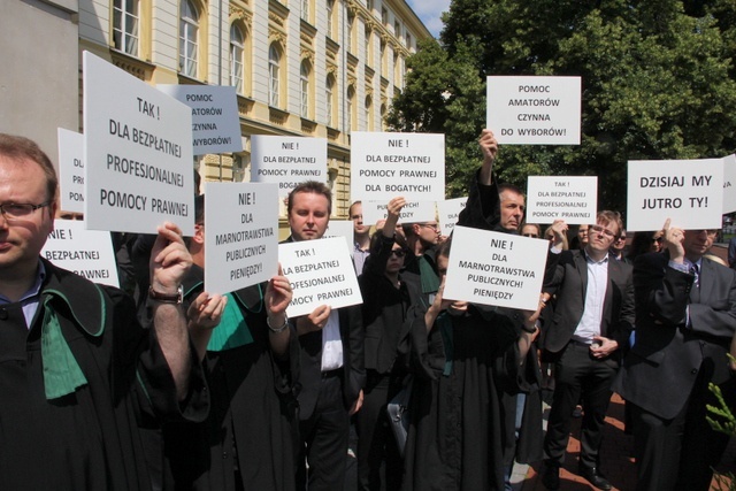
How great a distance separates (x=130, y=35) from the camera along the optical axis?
14.7 meters

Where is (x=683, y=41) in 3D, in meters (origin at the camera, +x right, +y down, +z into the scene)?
(7.47, -4.82, 14.57)

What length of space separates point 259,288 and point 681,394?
2552 mm

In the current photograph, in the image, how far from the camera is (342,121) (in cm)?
2797

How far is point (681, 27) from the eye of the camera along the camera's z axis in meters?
15.0

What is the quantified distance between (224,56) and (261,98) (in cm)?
232

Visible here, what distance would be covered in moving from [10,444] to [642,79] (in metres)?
15.0

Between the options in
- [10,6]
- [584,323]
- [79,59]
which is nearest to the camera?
[584,323]

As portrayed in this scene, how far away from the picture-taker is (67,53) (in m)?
9.79

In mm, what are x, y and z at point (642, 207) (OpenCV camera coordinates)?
(1710, -237, 3836)

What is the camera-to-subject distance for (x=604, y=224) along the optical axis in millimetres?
4945

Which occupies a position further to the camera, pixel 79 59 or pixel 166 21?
pixel 166 21

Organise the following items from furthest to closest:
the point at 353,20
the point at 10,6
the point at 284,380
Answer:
the point at 353,20, the point at 10,6, the point at 284,380

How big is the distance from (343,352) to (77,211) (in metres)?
1.95

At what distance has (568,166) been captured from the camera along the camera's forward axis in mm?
15391

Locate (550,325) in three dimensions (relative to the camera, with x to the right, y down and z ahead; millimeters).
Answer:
(1451, 641, 4898)

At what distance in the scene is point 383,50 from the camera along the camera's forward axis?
113ft

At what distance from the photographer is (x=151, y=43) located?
1527 centimetres

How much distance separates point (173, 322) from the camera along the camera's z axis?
1.96 m

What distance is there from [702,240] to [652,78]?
1191cm

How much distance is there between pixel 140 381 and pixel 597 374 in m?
3.81

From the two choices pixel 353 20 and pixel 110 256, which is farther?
pixel 353 20

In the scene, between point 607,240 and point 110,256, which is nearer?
point 110,256
